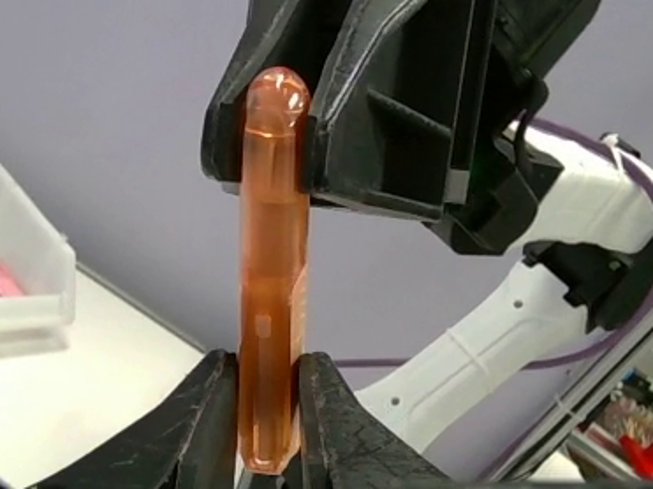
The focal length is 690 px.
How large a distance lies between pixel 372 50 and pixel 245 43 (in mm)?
27

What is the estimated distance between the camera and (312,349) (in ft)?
2.735

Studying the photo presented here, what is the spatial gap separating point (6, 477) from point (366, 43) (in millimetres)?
446

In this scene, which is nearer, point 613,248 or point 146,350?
point 613,248

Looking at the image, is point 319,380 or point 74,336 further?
point 74,336

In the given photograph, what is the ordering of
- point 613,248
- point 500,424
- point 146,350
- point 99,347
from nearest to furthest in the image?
point 613,248, point 99,347, point 146,350, point 500,424

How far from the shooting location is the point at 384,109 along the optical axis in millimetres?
164

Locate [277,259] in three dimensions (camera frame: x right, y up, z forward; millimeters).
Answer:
(-10, -3, 133)

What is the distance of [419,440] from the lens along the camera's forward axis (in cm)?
50.1

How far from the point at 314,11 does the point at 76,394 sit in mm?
502

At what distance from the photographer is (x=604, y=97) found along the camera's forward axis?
27.88 inches

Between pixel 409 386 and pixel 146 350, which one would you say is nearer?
pixel 409 386

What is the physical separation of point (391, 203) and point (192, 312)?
69.0 centimetres

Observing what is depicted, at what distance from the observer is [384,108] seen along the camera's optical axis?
16.4 cm

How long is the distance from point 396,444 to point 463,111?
0.442ft

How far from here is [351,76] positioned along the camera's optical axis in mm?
139

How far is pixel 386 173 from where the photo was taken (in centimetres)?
17.6

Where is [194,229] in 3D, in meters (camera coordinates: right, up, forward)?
(-0.154, 0.017, 0.800)

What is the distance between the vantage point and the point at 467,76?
0.666 ft

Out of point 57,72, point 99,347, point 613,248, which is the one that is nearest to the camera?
point 613,248

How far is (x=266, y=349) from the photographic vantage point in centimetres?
13.8

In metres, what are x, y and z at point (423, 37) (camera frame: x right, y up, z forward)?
(0.025, 0.055, 0.187)

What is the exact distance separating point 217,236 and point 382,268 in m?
0.195
